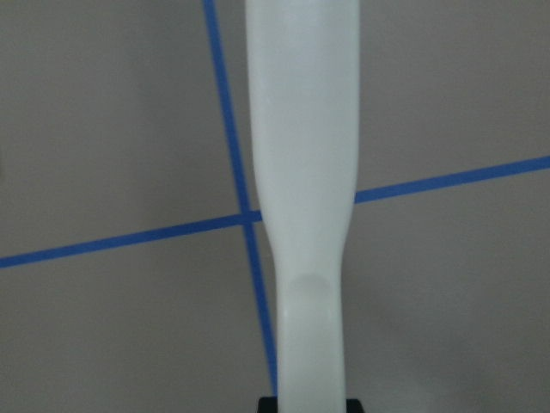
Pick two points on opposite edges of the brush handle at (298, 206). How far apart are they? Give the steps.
Actual size ≈ 2.7 cm
Edge pixels: (260, 206), (351, 206)
Apparent size = 351 - 260 = 91 px
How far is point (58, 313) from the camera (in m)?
0.378
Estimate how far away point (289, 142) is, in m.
0.110
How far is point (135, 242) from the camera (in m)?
0.355
